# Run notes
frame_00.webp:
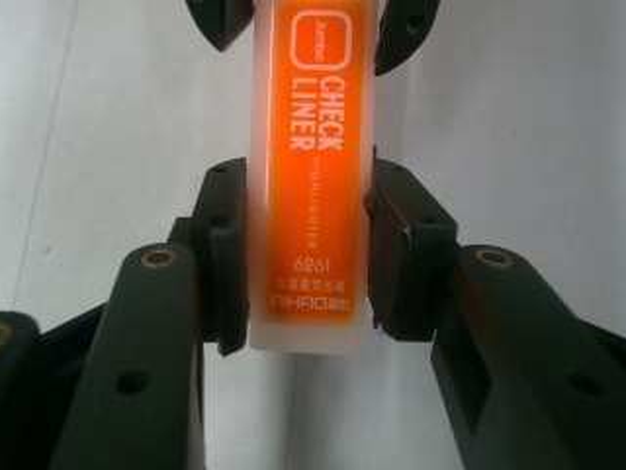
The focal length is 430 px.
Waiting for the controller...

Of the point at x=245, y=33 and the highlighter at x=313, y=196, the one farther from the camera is the point at x=245, y=33.
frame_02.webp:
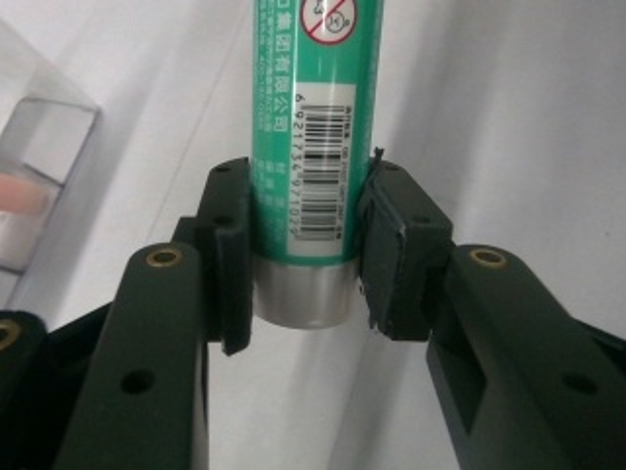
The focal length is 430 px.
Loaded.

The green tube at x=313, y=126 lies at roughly 0.089 metres from the camera.
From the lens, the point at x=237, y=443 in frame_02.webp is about 0.133 metres away.
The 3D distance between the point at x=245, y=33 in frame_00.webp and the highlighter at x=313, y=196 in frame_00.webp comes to 0.088 metres.
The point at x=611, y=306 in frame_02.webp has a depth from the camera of 0.125 metres.
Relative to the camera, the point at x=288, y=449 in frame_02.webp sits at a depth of 0.129 metres.
